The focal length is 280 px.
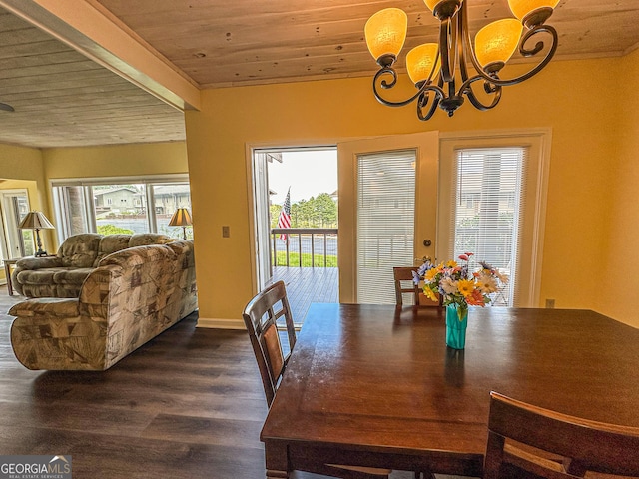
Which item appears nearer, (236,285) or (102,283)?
(102,283)

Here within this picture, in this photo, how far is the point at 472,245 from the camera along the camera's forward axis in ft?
8.27

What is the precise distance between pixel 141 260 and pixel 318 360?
1.99 meters

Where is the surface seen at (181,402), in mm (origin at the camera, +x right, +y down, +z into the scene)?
(-943, 1114, 1884)

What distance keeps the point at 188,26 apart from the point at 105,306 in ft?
6.79

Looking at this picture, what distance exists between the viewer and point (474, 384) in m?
0.95

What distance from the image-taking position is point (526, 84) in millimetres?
2305

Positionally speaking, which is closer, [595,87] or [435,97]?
[435,97]

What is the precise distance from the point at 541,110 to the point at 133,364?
405 cm

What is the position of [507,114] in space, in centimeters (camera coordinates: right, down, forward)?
(160, -107, 235)

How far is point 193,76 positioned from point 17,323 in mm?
2479

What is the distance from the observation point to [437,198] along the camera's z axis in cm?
232

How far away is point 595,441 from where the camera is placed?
1.64 feet

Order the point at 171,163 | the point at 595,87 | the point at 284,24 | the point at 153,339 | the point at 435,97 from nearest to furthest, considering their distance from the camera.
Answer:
the point at 435,97
the point at 284,24
the point at 595,87
the point at 153,339
the point at 171,163

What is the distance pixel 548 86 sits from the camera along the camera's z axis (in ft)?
7.50

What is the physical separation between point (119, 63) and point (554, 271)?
377cm

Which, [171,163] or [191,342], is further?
[171,163]

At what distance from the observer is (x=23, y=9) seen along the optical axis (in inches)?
54.0

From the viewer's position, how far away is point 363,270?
2.55 m

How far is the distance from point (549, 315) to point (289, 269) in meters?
4.74

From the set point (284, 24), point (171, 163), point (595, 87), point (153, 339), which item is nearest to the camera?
point (284, 24)

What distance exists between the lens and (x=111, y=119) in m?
3.55

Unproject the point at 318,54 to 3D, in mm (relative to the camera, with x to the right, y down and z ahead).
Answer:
(-12, -1465, 2184)
